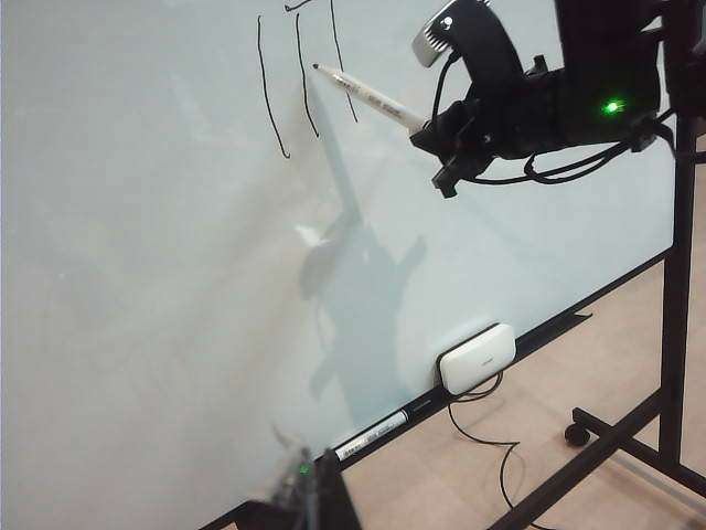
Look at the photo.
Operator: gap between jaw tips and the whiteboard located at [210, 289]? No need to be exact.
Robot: 44 centimeters
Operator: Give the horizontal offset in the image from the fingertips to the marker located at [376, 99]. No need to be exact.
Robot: Right by 2 centimeters
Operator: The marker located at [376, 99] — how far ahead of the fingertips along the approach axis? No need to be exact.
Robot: 43 centimeters
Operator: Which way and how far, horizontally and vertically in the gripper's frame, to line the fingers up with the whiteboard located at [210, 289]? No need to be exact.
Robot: Left by 15 centimeters / down by 19 centimeters
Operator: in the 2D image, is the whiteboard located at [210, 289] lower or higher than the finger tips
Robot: Higher
